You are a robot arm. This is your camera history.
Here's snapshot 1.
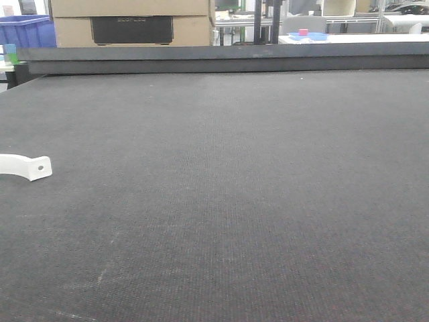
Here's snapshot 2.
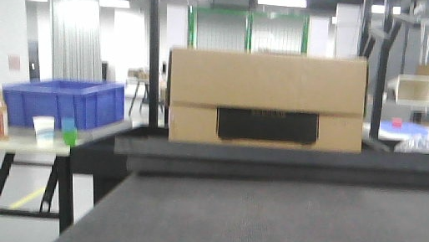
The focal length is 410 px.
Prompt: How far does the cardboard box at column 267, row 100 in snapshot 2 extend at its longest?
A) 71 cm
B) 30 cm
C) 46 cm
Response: C)

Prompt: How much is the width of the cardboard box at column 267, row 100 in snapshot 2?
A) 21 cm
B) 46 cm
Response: A)

